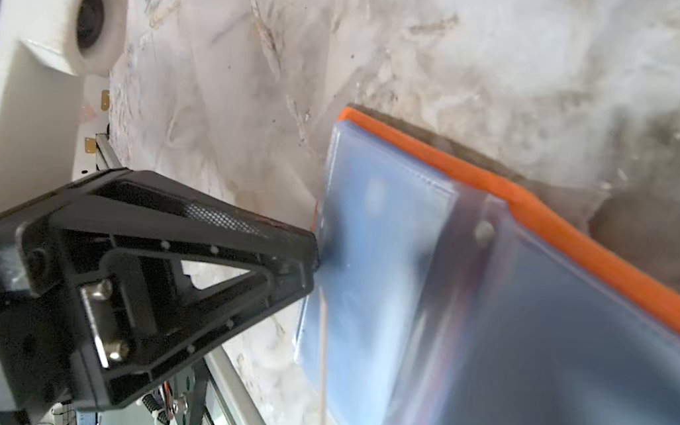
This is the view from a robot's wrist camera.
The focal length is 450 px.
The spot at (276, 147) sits 8 inches from the camera.
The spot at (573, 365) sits 4 inches from the camera.
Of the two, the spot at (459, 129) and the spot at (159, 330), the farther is the spot at (159, 330).
